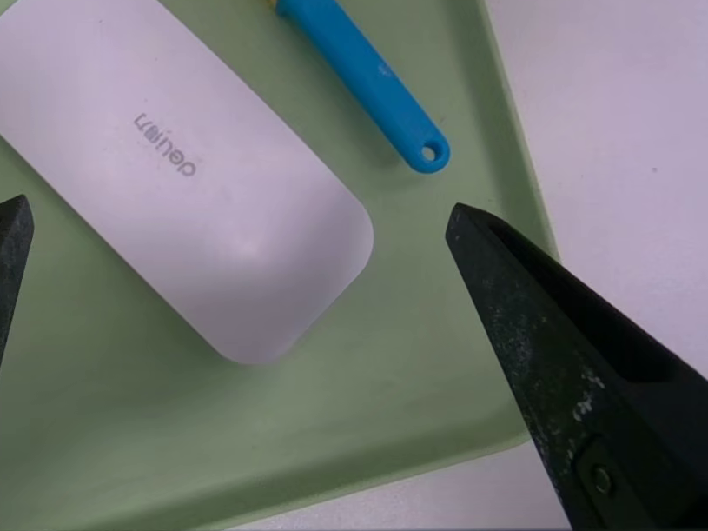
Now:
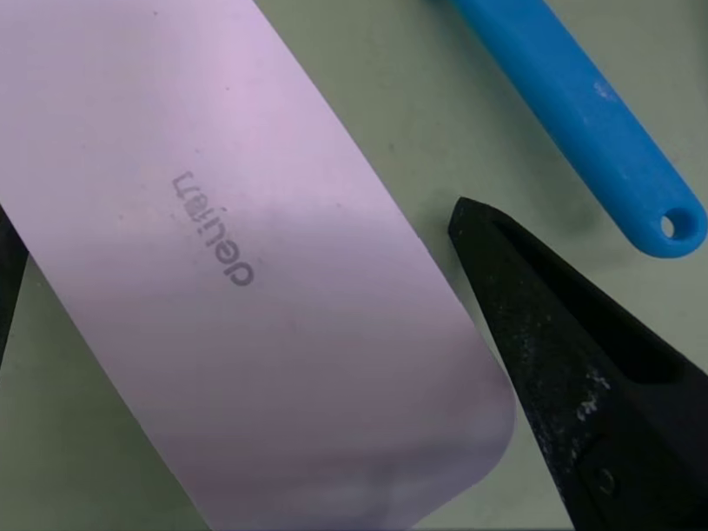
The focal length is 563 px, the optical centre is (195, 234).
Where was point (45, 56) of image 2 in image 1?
[27, 57]
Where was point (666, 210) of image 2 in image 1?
[424, 142]
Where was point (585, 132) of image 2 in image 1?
[375, 96]
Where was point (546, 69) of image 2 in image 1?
[350, 58]
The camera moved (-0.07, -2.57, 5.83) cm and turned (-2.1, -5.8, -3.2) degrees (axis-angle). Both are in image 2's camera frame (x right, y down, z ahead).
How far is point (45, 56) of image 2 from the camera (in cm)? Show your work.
Same point in image 1: (27, 57)
Lens distortion: small
Corrected for the turn = (27, 57) rotated by (2.1, 5.8, 3.2) degrees = (96, 31)
Disparity in x = 96 - 45 = 51 px
Pixels from centre = 96 - 195 = -99 px
Depth = (focal length · move right - pixels from centre · move ahead) / disparity = (563 · (-0.07) - (-99) · 5.83) / 51 = (-39.41 - (-577.17)) / 51 = 537.76 / 51 = 10.5 cm
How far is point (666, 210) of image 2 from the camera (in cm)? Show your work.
Same point in image 1: (424, 142)
Lens distortion: too large to triangulate
Depth by eye ≈ 10.8 cm
